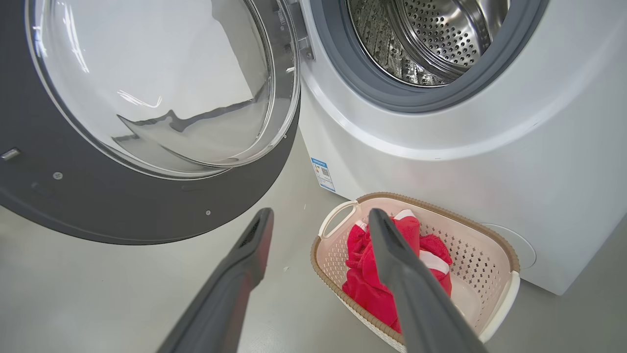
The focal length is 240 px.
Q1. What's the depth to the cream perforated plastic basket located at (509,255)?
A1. about 13.5 inches

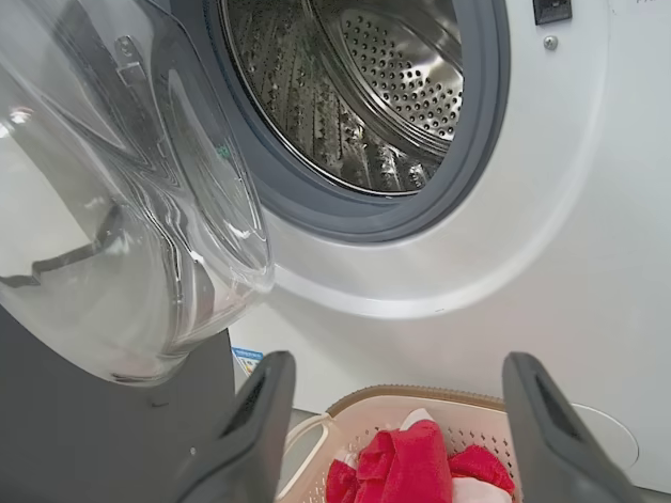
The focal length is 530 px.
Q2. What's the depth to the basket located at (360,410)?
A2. about 22.5 inches

